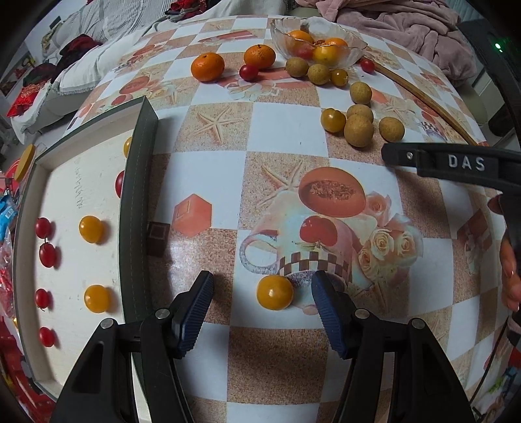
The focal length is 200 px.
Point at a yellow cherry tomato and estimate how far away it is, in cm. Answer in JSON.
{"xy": [274, 288], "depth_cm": 10.7}
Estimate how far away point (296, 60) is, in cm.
16.6
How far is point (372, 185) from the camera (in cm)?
14.3
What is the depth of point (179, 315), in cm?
7.3
